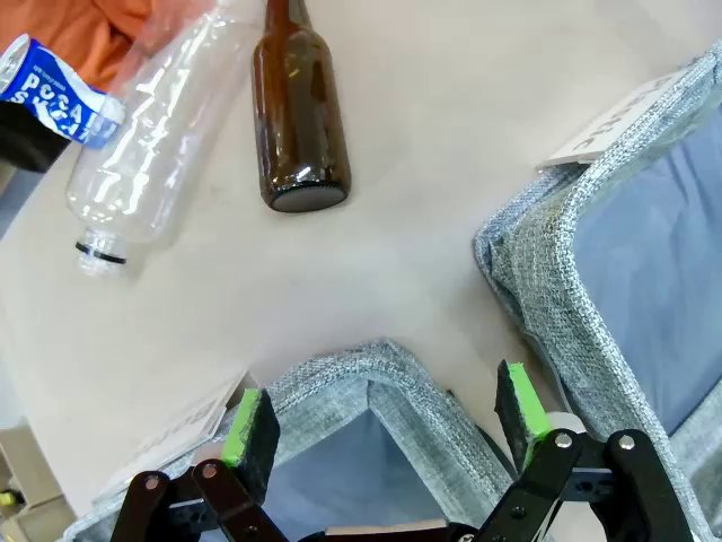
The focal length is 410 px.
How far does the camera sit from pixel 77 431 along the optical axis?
288 mm

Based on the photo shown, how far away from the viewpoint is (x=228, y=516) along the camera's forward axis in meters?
0.075

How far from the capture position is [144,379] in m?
0.278

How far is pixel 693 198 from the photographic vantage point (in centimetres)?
21.6

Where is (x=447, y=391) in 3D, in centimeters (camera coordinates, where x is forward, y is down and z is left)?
(24.0, 6.9, -5.2)

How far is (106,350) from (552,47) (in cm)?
42.3

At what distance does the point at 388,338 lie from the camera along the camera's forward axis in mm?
250

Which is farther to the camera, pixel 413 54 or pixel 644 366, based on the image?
pixel 413 54

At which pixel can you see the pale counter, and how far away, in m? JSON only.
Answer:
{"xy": [451, 169], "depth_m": 0.254}

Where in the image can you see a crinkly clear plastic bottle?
[148, 140]

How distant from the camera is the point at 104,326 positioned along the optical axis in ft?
0.948

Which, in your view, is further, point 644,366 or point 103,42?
point 103,42

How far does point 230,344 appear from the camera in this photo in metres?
0.267

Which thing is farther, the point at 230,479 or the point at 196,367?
the point at 196,367

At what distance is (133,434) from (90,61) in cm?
39.4

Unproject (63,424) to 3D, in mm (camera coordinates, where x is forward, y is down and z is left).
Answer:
(291, 136, 278)

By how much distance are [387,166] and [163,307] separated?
191 mm

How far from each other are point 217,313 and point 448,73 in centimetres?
23.4

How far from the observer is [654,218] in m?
0.221
